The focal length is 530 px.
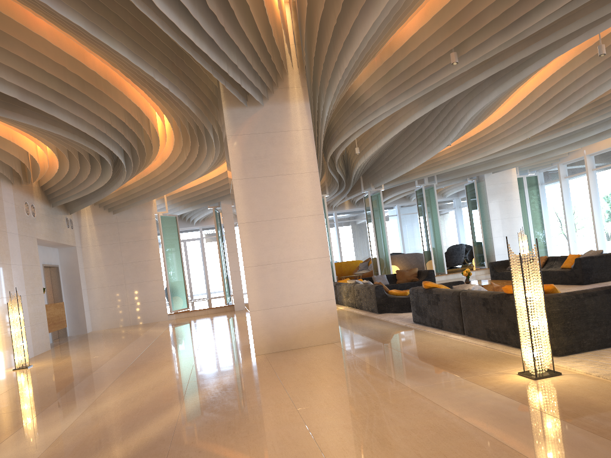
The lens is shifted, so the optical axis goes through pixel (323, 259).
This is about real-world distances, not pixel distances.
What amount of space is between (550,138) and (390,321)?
735 cm

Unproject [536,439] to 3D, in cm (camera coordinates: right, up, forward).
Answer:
(123, -105, 307)

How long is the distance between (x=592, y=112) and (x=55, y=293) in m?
14.8

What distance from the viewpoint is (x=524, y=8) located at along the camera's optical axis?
227 inches

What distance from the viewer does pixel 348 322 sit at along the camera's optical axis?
387 inches

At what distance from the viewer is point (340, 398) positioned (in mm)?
4546

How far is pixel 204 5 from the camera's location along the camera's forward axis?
5246 millimetres

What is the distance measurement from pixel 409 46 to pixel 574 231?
45.0ft

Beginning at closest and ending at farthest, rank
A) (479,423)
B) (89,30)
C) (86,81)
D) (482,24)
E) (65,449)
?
(479,423), (65,449), (89,30), (482,24), (86,81)

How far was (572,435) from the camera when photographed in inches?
120

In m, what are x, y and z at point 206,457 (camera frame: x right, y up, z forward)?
(-0.78, -1.31, 3.50)

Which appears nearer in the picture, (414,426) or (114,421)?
(414,426)

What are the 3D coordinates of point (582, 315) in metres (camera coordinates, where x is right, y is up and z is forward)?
(2.43, -0.52, 4.96)

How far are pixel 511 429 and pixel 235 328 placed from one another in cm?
883

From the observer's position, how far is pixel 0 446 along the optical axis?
445 cm

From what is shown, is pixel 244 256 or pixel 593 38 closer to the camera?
pixel 244 256

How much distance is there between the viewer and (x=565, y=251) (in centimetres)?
1901

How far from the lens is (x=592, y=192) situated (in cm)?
1708

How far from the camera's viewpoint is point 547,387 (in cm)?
408

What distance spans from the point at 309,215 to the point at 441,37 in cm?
292

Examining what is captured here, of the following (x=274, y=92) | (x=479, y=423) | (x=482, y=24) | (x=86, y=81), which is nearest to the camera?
(x=479, y=423)

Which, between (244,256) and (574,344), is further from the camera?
(244,256)

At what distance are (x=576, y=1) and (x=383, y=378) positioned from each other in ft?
14.5
